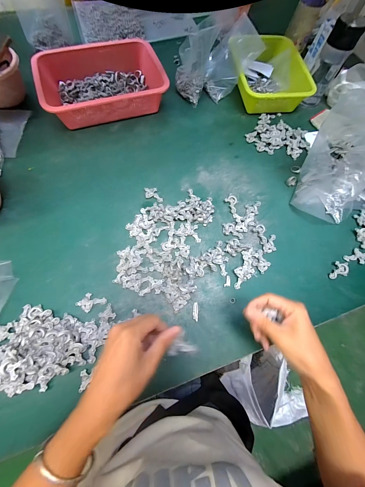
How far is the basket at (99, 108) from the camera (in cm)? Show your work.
Opposite edges: (37, 96), (165, 70)
True span ≈ 34.8 cm
Apparent span = √((165 - 37)² + (96 - 70)²) = 131 px
Focal length ≈ 210 px
Depth = focal length · true span / apparent span = 210 · 34.8 / 131 = 55.8 cm
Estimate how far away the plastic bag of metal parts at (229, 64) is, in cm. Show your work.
Opposite edges: (254, 26), (204, 90)
True span ≈ 22.7 cm
Apparent span = √((254 - 204)² + (90 - 26)²) = 81 px
Depth = focal length · true span / apparent span = 210 · 22.7 / 81 = 58.9 cm
